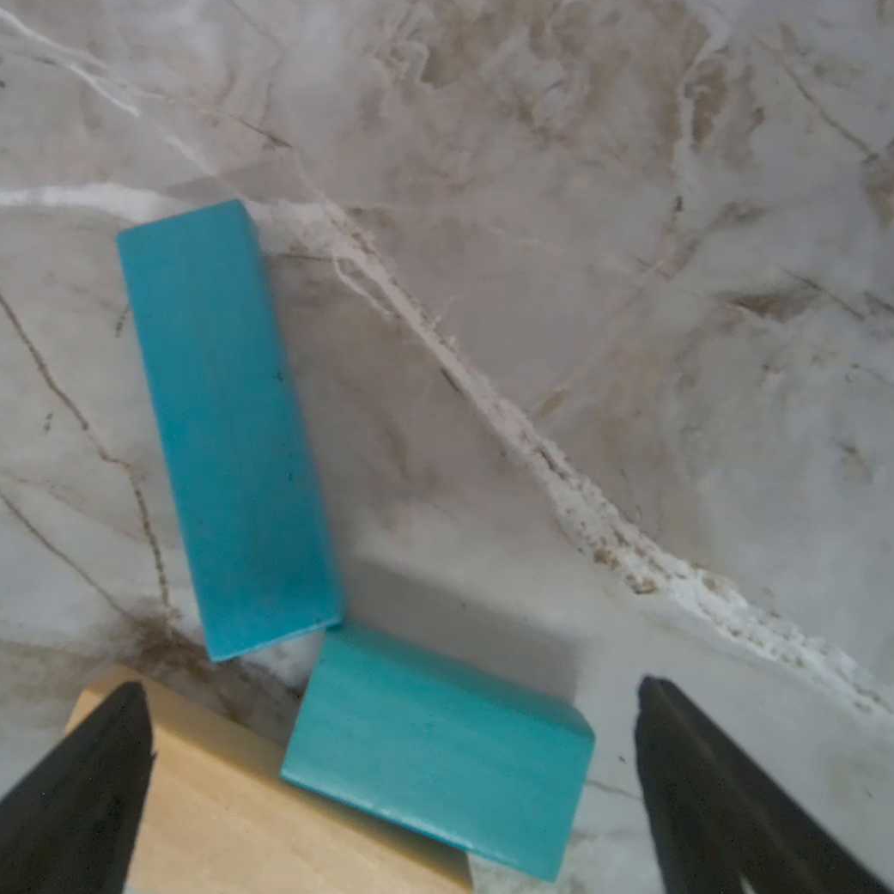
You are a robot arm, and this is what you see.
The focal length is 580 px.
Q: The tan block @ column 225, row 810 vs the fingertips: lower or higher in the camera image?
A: lower
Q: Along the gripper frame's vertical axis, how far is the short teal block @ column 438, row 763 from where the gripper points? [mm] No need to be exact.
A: down by 31 mm
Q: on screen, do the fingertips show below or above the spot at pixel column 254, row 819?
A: above
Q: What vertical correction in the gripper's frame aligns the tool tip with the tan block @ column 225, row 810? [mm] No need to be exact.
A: down by 37 mm
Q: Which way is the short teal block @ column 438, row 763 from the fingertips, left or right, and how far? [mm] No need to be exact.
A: right by 8 mm
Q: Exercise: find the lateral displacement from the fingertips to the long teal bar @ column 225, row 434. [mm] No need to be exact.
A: left by 38 mm
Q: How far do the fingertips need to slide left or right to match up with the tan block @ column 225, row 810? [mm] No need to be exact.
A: left by 36 mm
